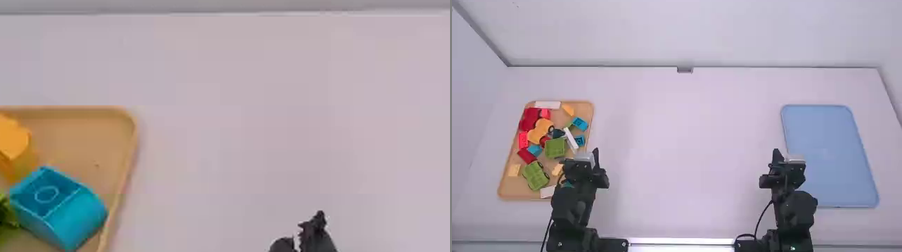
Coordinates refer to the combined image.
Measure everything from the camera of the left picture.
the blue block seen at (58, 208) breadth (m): 0.038
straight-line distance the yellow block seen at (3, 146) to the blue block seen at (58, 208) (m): 0.065
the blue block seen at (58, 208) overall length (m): 0.059
